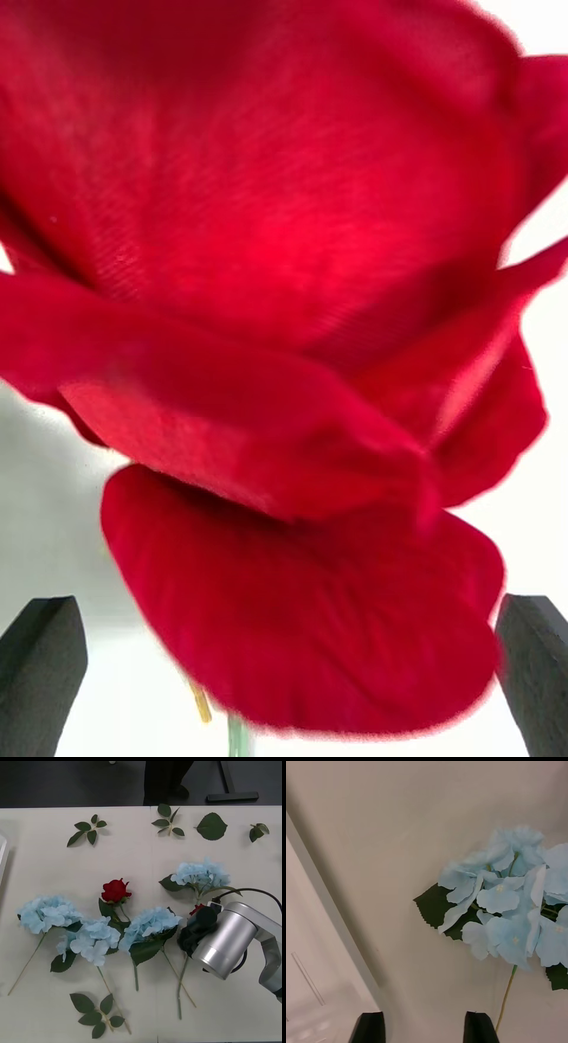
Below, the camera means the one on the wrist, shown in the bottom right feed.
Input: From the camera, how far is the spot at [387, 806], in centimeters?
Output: I'd estimate 26.5 centimeters.
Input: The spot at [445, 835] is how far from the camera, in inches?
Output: 10.7 inches from the camera.
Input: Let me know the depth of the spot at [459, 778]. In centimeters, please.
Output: It's roughly 26.4 centimeters from the lens.
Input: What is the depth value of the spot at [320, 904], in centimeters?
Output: That's 23.3 centimeters.
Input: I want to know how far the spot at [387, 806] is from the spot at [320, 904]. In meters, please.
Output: 0.132 meters or so.
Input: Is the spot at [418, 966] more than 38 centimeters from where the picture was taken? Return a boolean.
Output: false
